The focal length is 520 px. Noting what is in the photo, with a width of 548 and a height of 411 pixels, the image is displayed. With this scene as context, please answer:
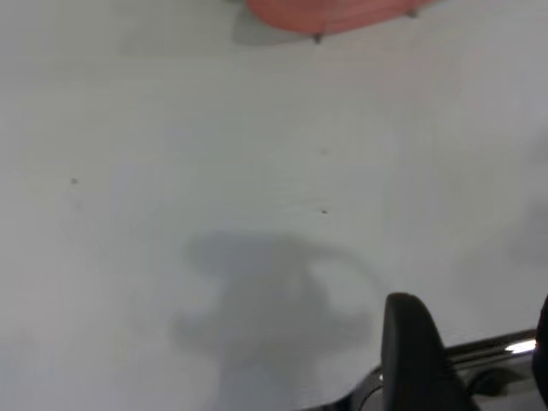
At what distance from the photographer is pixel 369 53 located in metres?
0.458

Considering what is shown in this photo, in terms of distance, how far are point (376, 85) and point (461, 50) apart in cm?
7.9

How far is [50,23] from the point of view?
18.05 inches

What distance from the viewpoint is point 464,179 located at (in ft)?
1.479

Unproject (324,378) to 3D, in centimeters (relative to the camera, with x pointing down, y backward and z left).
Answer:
(13.9, -43.8, -3.7)

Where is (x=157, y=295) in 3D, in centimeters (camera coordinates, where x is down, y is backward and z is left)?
(7.1, -44.3, 10.3)

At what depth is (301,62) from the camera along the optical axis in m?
0.457

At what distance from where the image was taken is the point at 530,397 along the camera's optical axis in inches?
17.71

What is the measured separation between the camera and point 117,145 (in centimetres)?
45.2

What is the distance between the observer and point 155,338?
440mm

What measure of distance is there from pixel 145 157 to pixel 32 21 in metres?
0.154

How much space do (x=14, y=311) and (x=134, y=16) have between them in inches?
10.65

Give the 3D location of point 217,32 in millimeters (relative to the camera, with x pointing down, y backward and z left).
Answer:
(-156, -459, 54)

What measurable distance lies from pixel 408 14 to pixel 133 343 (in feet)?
1.205

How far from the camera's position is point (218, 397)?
43.7cm

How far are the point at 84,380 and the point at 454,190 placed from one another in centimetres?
34.9

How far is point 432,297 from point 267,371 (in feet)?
0.498

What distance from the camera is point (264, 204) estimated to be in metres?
0.449
